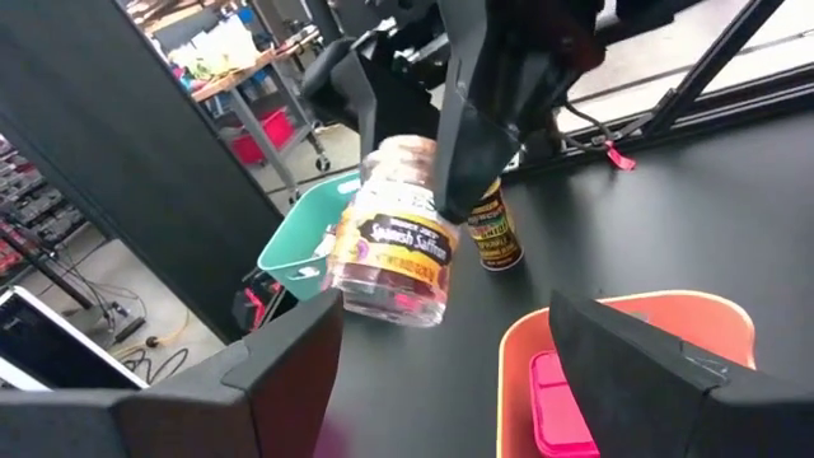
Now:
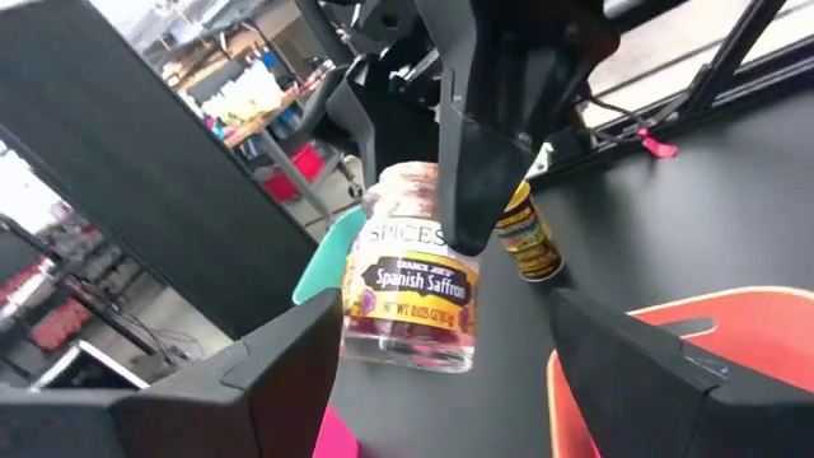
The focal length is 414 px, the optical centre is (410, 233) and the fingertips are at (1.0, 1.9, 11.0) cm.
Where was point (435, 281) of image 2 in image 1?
[422, 241]
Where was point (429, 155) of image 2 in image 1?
[425, 132]
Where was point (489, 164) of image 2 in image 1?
[481, 147]
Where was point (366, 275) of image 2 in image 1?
[362, 228]
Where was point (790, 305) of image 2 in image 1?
[712, 308]
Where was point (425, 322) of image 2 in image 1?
[410, 274]
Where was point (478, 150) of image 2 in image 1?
[474, 133]
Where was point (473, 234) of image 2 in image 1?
[460, 205]
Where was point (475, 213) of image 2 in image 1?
[464, 187]
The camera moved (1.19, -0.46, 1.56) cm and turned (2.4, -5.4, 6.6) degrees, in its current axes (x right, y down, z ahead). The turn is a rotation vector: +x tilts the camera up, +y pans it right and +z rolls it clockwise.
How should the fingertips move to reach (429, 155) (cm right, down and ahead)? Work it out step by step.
Same point in image 1: (425, 132)
Lens distortion: small
Without the rotation = (425, 132) rotated by (-2.4, 5.4, -6.6) degrees = (453, 146)
Disparity in x = 453 - 429 = 24 px
Pixels from centre = 453 - 410 = 43 px
Depth = (focal length × move right - pixels from centre × move ahead) / disparity = (414 × 1.19 - 43 × 1.56) / 24 = (492.66 - 67.08) / 24 = 425.58 / 24 = 17.7 cm
Right of the camera = (x - centre x) × depth / focal length = (429 - 410) × 17.7 / 414 = 0.8 cm
Down from the camera = (y - centre y) × depth / focal length = (155 - 233) × 17.7 / 414 = -3.3 cm
Offset = (right, down, depth) - fingertips = (0.8, -3.3, 17.7) - (1.0, 1.9, 11.0) = (-0.2, -5.2, 6.7) cm
If I closed now, would that point be between the fingertips? no
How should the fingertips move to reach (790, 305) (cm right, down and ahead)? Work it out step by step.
Same point in image 1: (712, 308)
Lens distortion: small
Without the rotation = (712, 308) rotated by (-2.4, 5.4, -6.6) degrees = (787, 292)
Disparity in y = 292 - 305 = -13 px
Pixels from centre = 292 - 233 = 59 px
Depth = (focal length × move down - pixels from centre × move ahead) / disparity = (414 × (-0.46) - 59 × 1.56) / (-13) = (-190.44 - 92.04) / (-13) = -282.48 / (-13) = 21.7 cm
Right of the camera ≈ 20.2 cm
Down from the camera ≈ 3.9 cm
Offset = (right, down, depth) - fingertips = (20.2, 3.9, 21.7) - (1.0, 1.9, 11.0) = (19.2, 2.0, 10.7) cm
If I closed now, would that point be between the fingertips? no
